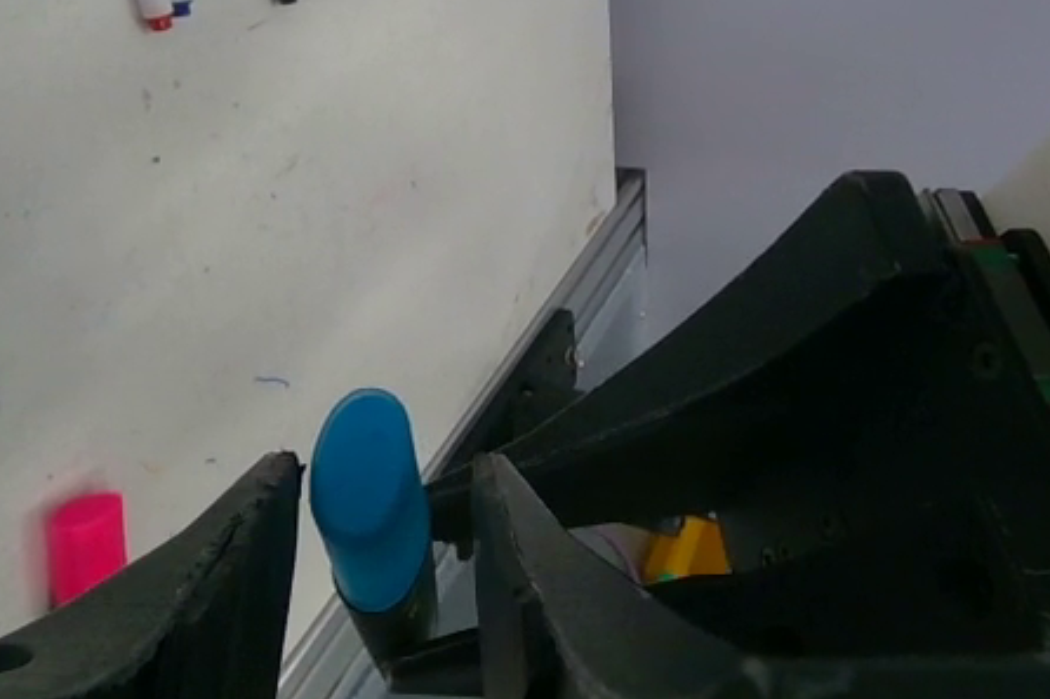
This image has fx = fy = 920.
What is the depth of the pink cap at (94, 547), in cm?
28.3
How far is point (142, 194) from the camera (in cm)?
30.7
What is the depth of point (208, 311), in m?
0.345
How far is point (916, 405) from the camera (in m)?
0.143
